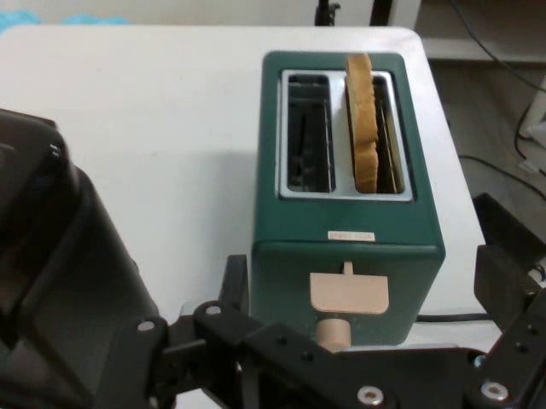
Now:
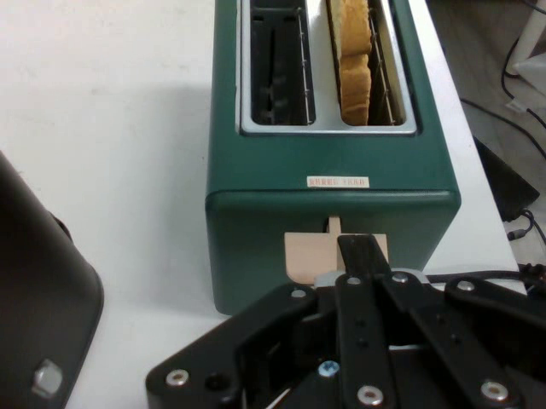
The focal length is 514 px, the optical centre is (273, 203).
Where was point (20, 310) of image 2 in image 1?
[109, 326]
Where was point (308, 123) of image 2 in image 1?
[330, 190]
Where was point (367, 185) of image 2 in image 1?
[373, 239]
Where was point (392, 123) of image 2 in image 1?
[395, 191]
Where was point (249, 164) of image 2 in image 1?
[285, 220]
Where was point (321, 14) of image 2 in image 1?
[341, 107]
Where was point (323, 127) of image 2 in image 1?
[341, 194]
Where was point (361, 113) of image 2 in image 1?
[370, 184]
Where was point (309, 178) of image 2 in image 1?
[329, 232]
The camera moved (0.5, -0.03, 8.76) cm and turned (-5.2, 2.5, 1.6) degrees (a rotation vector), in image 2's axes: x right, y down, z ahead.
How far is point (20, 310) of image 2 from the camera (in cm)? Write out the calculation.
Same point in image 1: (109, 326)
Lens distortion: small
Corrected for the turn = (109, 326) rotated by (5.2, -2.5, -1.6) degrees = (90, 284)
Shift in x = 90 − 20 = 70 px
Pixels from centre = 90 − 273 = -183 px
Depth = (focal length × move right − pixels from centre × move ahead) / shift = (514 × 0.5 − (-183) × 8.76) / 70 = (257 − (-1603.08)) / 70 = 1860.08 / 70 = 26.6 cm
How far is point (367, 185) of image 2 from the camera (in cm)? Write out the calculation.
Same point in image 1: (373, 239)
Lens distortion: small
Corrected for the turn = (373, 239) rotated by (5.2, -2.5, -1.6) degrees = (350, 190)
Shift in x = 350 − 367 = -17 px
Pixels from centre = 350 − 273 = 77 px
Depth = (focal length × move right − pixels from centre × move ahead) / shift = (514 × 0.5 − 77 × 8.76) / (-17) = (257 − 674.52) / (-17) = -417.52 / (-17) = 24.6 cm
